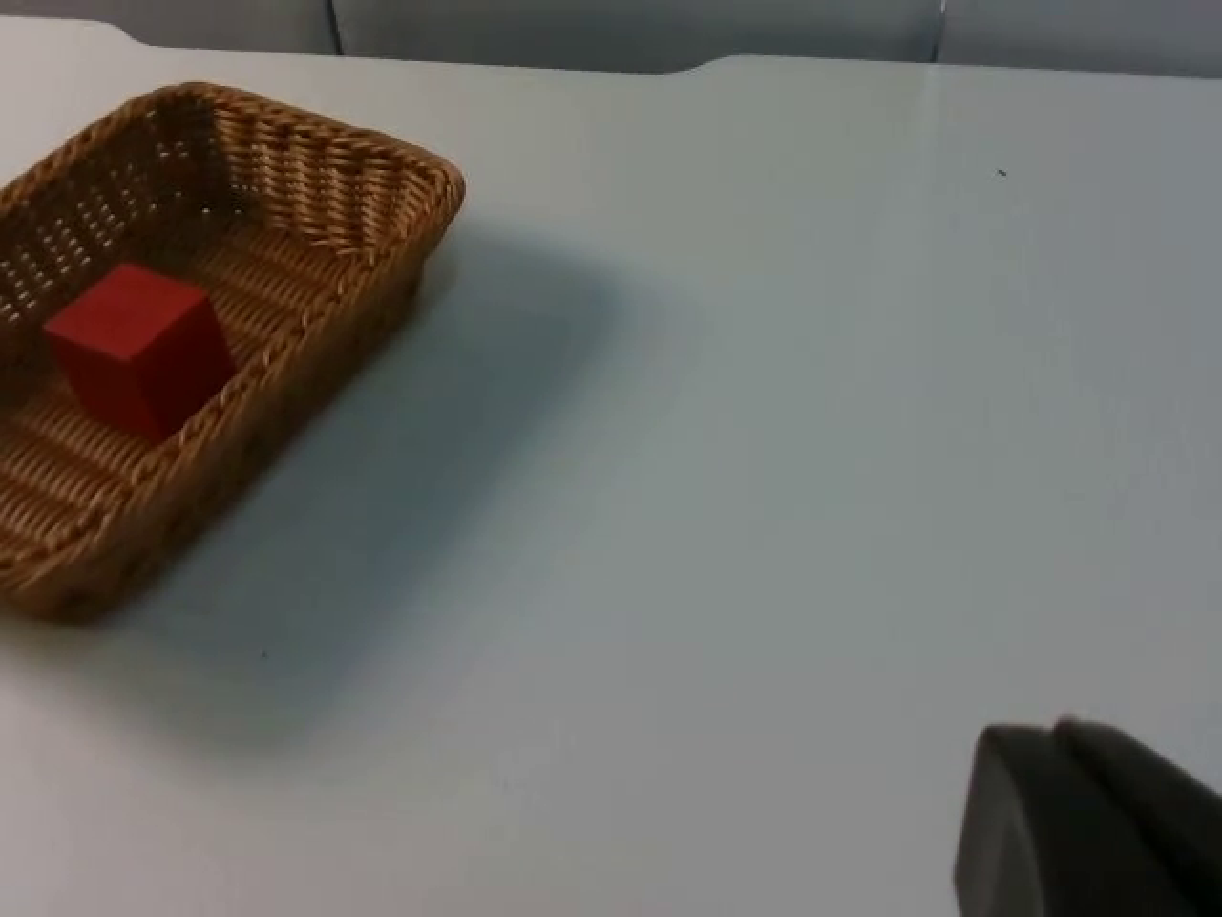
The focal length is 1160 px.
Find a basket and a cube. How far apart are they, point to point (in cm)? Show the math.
Basket: at (411, 239), depth ~ 53.8 cm
Cube: at (140, 346), depth ~ 49.4 cm
Difference across the image ~ 12.0 cm
Depth difference = 53.8 - 49.4 = 4.4 cm
Total distance = sqrt(difference across the image**2 + depth difference**2) = sqrt(12.0**2 + 4.4**2) = 12.8 cm
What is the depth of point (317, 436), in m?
0.537
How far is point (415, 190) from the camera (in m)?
0.575
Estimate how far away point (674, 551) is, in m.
0.487
